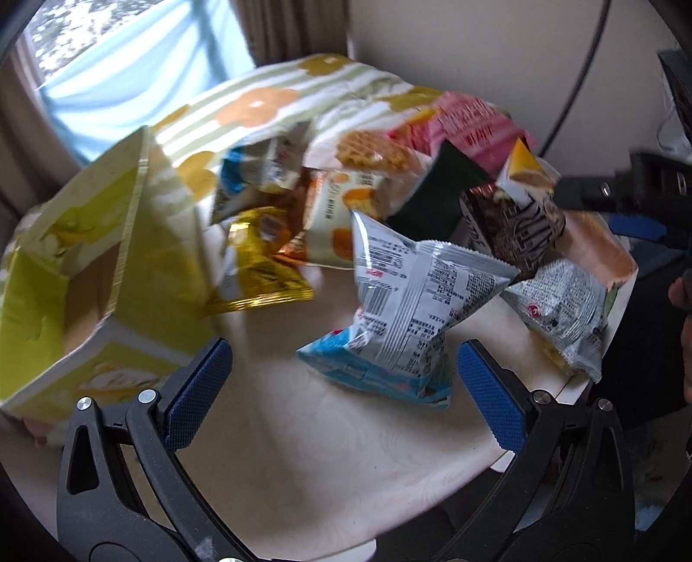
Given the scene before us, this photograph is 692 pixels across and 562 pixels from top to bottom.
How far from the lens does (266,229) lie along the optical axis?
0.727ft

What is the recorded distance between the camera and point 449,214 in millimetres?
212

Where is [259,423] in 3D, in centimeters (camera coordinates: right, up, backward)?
(-7.1, -12.9, -18.3)

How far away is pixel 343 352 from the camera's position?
0.15 m

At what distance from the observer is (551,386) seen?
17.8 cm

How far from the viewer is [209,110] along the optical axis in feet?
2.57

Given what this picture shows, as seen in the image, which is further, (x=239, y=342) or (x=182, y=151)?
(x=182, y=151)

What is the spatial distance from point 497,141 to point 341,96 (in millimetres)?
723

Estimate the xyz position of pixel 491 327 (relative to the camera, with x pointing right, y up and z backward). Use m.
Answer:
(0.143, -0.058, -0.228)

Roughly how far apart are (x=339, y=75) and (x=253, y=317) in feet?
3.23

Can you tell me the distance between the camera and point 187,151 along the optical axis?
2.250 ft

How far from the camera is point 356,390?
0.635ft

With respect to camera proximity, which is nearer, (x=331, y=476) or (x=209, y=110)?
(x=331, y=476)

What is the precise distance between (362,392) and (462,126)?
255 millimetres

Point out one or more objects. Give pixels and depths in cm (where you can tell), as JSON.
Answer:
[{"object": "silver bag", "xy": [415, 303], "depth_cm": 14.6}, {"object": "box", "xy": [108, 277]}]

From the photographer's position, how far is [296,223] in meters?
0.24

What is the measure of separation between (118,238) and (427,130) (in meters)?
0.40

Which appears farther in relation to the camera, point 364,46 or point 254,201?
point 364,46
